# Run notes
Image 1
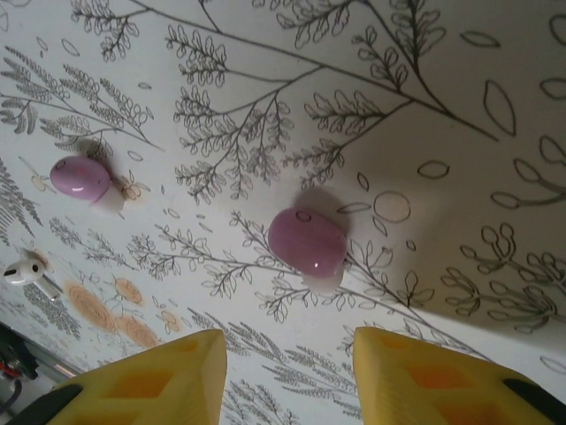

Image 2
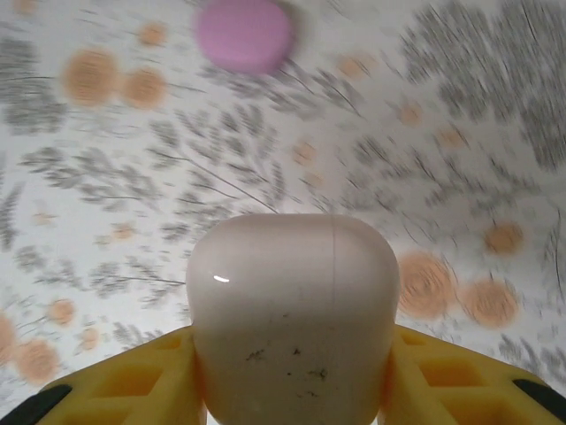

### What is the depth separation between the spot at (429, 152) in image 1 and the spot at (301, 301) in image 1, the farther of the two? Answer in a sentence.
I'd say 4.4 cm.

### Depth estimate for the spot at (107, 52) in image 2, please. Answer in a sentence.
I'd say 24.0 cm.

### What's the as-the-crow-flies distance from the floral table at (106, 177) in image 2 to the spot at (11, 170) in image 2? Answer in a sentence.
That's roughly 7.4 cm.

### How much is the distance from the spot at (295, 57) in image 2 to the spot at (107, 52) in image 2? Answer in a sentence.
I'd say 13.3 cm.

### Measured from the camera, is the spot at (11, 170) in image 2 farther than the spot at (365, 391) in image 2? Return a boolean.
true

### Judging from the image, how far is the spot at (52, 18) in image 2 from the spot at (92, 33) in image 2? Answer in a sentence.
The distance is about 3.4 cm.

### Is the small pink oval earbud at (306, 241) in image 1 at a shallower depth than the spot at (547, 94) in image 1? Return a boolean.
false

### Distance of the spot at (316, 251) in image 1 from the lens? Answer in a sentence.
I'd estimate 9.1 cm.

